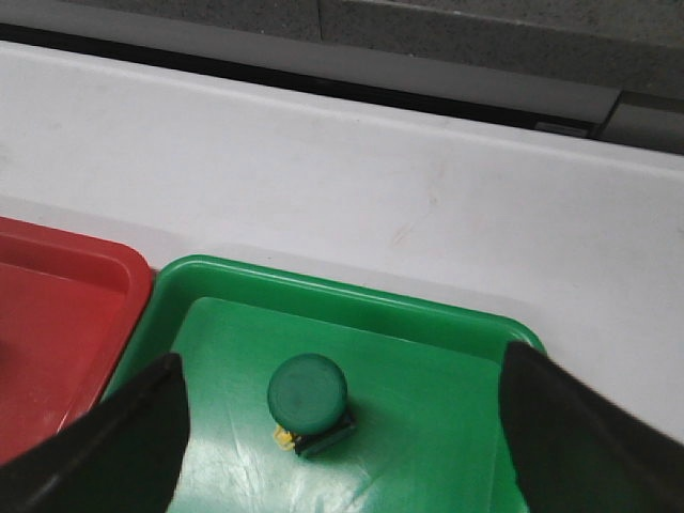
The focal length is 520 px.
[request] Because of the red tray near x=75, y=291, which side of the frame is the risky lane, left or right?
[reply] left
[request] Should someone behind the camera, looking the same way, grab the red tray near x=75, y=291 with their right or left hand to avoid reaching across their body?
[reply] left
